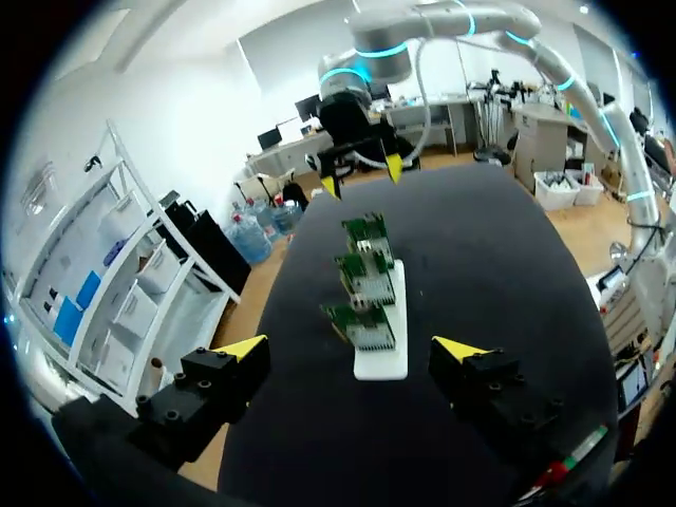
Between point <458, 134> and point <287, 114>, what's the distance, in meters? Round it.

2.4 m.

Does point <457, 118> appear closer to the camera than point <287, 114> in this picture?

Yes.

Please tell me the depth of point <458, 134> as seen from the camera. [meters] Round it.

2.3 m.

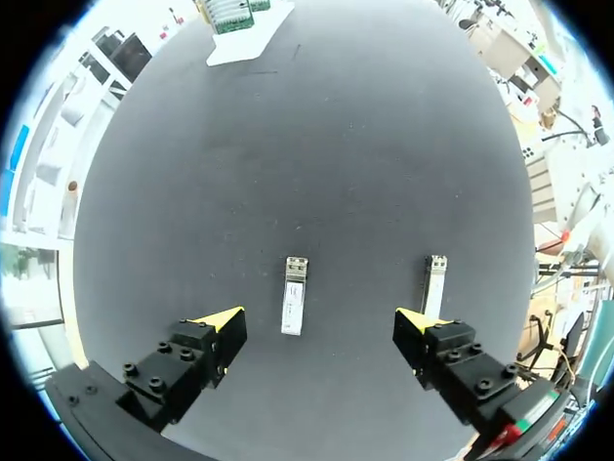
Between point <478, 272> and point <161, 131>, what's the distance, in meters? Round it.

0.4 m.

Does point <242, 279> appear closer to the camera than point <161, 131> in this picture?

Yes.

